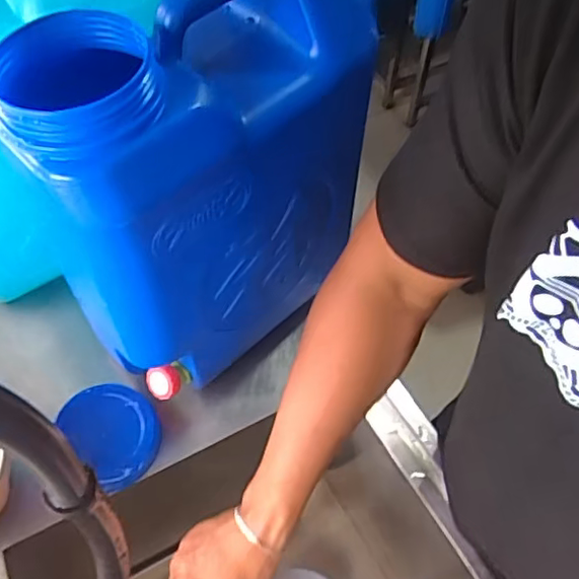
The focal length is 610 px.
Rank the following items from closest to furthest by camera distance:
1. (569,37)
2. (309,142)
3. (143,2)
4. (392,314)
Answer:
(569,37) < (392,314) < (309,142) < (143,2)

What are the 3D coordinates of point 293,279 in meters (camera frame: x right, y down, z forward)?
(0.004, -0.011, 0.678)

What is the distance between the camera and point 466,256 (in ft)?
1.34

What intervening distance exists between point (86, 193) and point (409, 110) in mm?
1970

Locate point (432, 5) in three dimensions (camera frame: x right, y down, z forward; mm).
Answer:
(387, -774, 1715)

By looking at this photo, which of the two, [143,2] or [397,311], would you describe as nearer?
[397,311]

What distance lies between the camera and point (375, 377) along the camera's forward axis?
0.50 m

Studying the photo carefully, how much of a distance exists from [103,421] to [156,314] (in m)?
0.20

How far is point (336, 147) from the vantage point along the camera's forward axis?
0.59 meters

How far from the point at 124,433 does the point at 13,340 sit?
220 millimetres

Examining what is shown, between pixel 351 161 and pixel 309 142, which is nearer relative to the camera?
pixel 309 142

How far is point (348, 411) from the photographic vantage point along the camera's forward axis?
504 mm

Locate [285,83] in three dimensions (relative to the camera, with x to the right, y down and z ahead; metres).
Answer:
(-0.004, -0.171, 0.512)

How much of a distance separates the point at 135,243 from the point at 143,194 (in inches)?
1.66

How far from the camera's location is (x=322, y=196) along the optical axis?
0.62 meters

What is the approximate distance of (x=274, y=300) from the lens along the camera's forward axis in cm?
67.8

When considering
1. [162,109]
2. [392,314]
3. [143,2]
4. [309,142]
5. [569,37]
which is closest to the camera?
[569,37]

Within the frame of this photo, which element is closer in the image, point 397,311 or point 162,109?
point 162,109

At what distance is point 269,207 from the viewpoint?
0.56 meters

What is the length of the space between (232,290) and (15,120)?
10.45 inches

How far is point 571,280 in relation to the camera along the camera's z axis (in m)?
0.30

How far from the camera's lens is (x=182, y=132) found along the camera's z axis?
17.40 inches

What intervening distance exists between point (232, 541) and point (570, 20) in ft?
1.49
